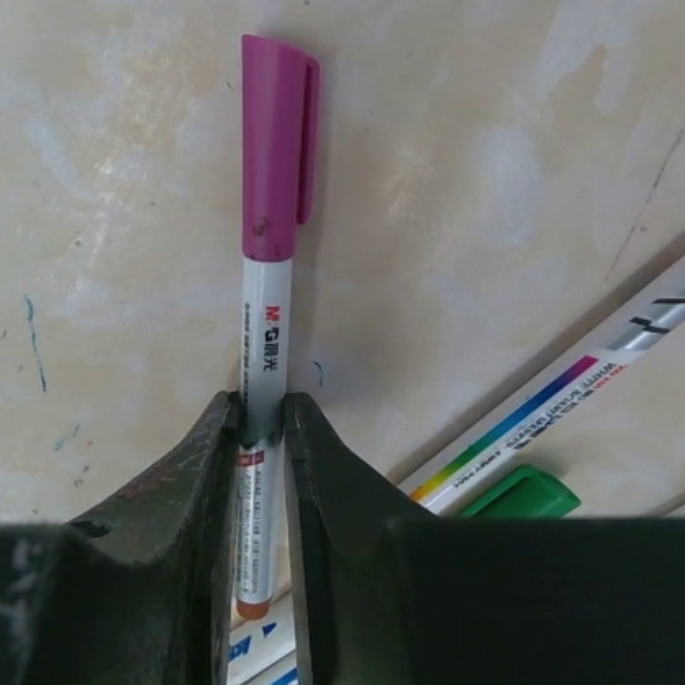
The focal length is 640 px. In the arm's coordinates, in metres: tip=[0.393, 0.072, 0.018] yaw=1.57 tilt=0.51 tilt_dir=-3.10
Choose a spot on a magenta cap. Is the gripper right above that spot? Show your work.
Magenta cap: at (279, 76)
Spot straight below the gripper: (265, 399)
Error right in the picture ~ 0.002 m
Error up in the picture ~ 0.070 m
Picture right, in the arm's axes = (cos(yaw), sin(yaw)) = (cos(1.57), sin(1.57)) = (0.001, 1.000)
Picture up, in the arm's axes = (-sin(yaw), cos(yaw)) = (-1.000, 0.001)
Move = error right * picture right + error up * picture up = 0.002 * (0.001, 1.000) + 0.070 * (-1.000, 0.001) = (-0.070, 0.002) m
New position = tip + move = (0.393, 0.072) + (-0.070, 0.002) = (0.323, 0.074) m
Length of the move = sqrt((-0.070)**2 + 0.002**2) = 0.070 m
Lined up (within 0.02 m)? 0.070 >= 0.02, so no
